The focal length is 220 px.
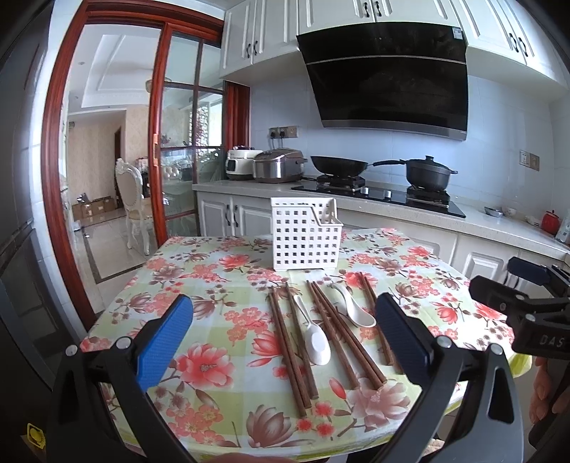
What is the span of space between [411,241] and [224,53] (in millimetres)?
1764

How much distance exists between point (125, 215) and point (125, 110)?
2419mm

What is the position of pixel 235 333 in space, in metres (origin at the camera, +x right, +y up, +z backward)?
(-0.072, -0.147, -0.298)

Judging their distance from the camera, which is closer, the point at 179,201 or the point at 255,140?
the point at 179,201

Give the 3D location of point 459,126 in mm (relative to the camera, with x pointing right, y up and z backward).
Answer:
(934, 576, -788)

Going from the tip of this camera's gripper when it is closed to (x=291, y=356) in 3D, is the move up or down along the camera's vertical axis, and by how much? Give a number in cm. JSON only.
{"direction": "down", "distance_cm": 12.3}

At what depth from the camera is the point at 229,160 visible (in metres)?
1.516

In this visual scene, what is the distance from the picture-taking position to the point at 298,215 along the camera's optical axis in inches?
17.15

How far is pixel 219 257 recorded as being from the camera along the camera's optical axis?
0.541 metres

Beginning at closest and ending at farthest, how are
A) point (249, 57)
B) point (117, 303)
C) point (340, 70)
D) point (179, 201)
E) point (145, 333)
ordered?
point (145, 333) → point (117, 303) → point (340, 70) → point (249, 57) → point (179, 201)

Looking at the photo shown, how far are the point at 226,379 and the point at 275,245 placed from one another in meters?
0.287

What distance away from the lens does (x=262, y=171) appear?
4.276 feet

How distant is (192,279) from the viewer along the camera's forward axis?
43.6 centimetres

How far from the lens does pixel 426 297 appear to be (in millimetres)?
360

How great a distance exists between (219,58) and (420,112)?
1.627 meters

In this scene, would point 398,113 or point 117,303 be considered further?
point 398,113

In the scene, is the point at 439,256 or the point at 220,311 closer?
the point at 220,311

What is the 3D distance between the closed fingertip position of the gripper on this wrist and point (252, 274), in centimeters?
34.6

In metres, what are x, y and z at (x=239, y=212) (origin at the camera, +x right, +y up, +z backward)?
(-0.250, 0.125, -1.222)

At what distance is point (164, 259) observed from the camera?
1.688ft

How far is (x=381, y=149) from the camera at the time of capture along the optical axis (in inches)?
47.07

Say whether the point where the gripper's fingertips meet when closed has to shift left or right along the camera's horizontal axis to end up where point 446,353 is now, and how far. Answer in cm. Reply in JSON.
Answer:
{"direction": "right", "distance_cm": 6.0}

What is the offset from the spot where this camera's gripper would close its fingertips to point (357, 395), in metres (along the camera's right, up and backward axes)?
(0.085, -0.151, -0.064)

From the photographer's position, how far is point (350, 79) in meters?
0.951

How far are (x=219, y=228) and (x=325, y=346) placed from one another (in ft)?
4.033

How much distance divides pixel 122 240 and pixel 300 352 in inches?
130.68

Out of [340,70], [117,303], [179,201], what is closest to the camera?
[117,303]
